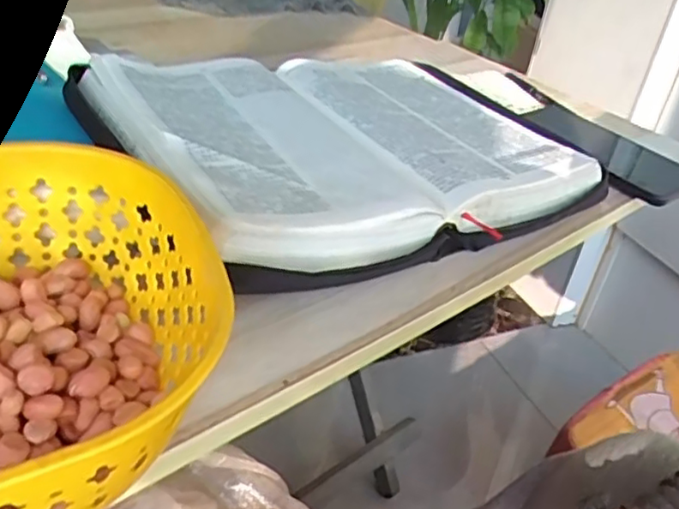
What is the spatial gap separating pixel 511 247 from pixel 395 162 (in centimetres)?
9.8

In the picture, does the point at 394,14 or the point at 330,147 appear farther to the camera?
the point at 394,14

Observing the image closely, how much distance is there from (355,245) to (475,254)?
0.302 feet

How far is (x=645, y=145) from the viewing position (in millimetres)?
569

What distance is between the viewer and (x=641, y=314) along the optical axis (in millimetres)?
1137

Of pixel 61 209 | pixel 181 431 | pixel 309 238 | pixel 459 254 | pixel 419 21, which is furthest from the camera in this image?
pixel 419 21

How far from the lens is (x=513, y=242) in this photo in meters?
0.422

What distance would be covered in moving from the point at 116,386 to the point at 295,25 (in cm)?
67.5

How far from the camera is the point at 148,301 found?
30.0 centimetres

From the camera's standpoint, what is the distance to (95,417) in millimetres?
246

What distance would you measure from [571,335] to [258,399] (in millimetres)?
972

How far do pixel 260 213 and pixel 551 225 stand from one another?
218 mm

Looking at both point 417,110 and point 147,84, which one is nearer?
point 147,84

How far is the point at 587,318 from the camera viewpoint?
1.161m

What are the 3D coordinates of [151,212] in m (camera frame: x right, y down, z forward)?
(-0.088, -0.019, 0.297)

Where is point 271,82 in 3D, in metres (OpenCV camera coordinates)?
(-0.054, -0.136, 0.504)

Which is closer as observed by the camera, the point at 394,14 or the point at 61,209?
the point at 61,209

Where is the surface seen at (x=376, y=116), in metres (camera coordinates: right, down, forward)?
(0.029, -0.107, 0.495)

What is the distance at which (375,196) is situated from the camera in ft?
1.268

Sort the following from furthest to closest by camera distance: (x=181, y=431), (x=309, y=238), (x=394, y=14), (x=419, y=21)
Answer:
(x=394, y=14) → (x=419, y=21) → (x=309, y=238) → (x=181, y=431)

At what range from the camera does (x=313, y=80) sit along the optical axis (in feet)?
1.775

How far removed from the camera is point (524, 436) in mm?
1207

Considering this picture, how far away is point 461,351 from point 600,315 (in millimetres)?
281
